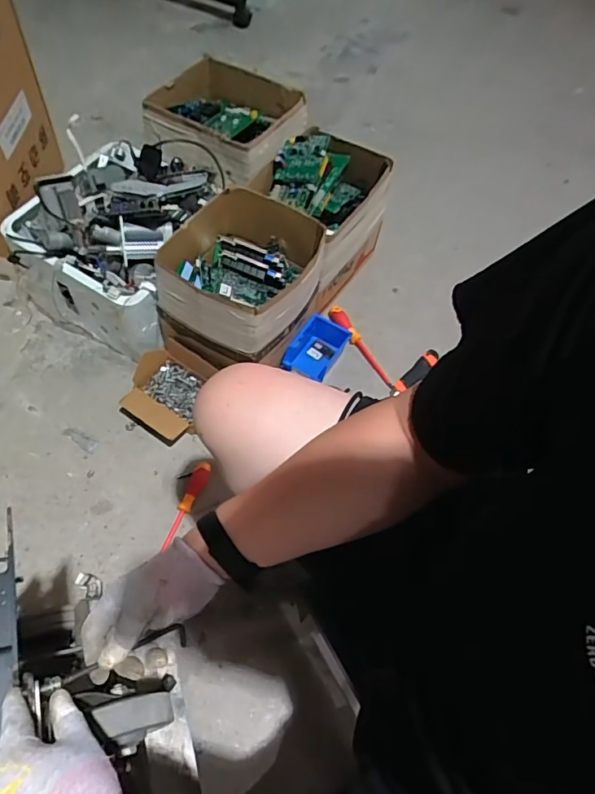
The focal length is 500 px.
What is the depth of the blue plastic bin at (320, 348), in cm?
113.9
